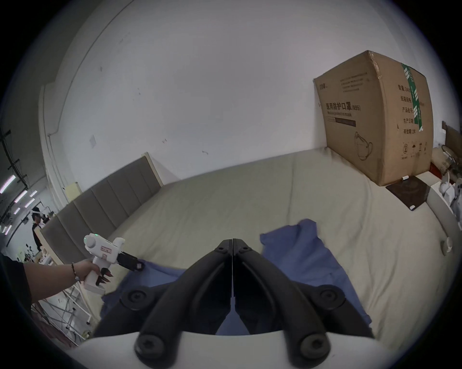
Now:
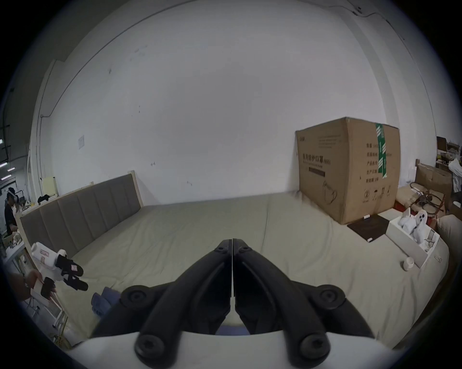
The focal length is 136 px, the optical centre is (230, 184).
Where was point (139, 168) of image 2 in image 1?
[152, 148]
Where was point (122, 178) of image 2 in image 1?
[136, 162]
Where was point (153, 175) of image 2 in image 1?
[167, 151]
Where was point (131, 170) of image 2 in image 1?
[145, 152]
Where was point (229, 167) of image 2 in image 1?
[244, 128]
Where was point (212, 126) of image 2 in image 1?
[218, 87]
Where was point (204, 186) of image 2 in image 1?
[221, 153]
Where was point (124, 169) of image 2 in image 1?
[137, 153]
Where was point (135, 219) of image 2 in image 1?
[155, 200]
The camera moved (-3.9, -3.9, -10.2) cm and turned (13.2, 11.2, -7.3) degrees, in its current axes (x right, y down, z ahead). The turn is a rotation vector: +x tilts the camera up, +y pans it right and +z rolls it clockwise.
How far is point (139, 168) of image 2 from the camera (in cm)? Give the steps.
Match in image 1: (152, 148)
Lens distortion: too large to triangulate
Depth ≈ 113.9 cm
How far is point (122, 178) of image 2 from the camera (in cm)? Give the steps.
Match in image 1: (136, 162)
Lens distortion: too large to triangulate
Depth ≈ 97.5 cm
